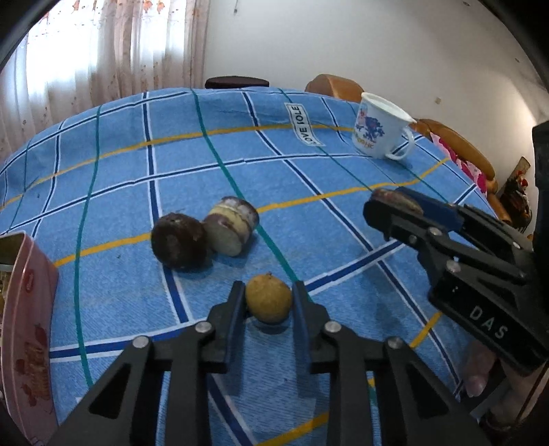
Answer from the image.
1. What is the Euclidean distance between pixel (x=236, y=102) and pixel (x=262, y=126) in inches? Leave out the unit.
2.2
2. How much farther into the scene does pixel (x=236, y=102) lie than pixel (x=402, y=215) in inches? Leave out the unit.
6.4
3. quick check: pixel (x=291, y=122) or pixel (x=225, y=186) closer to cam?
pixel (x=225, y=186)
4. At what distance from the camera does pixel (x=252, y=400) appear in inches? Leave out the unit.
3.4
5. Looking at this photo, what's the depth of pixel (x=262, y=126) in inches? Leave out the unit.
11.1
6. Where along the depth axis is pixel (x=156, y=187), counting from the camera in inches? Leave out the unit.
7.1
